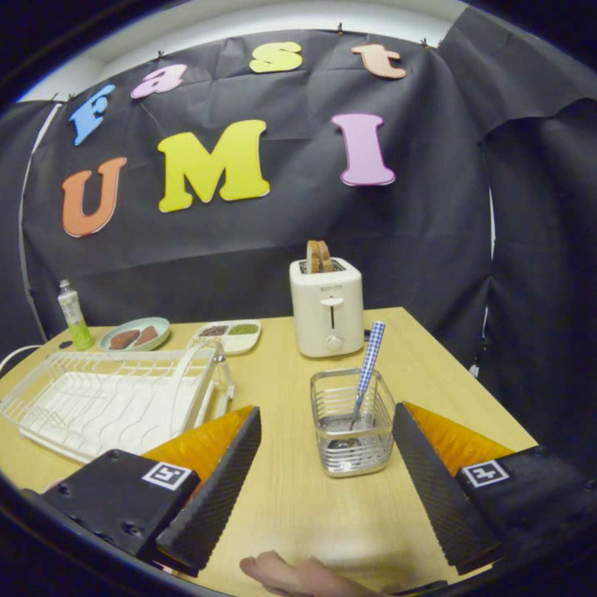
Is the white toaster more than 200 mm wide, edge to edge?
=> No.
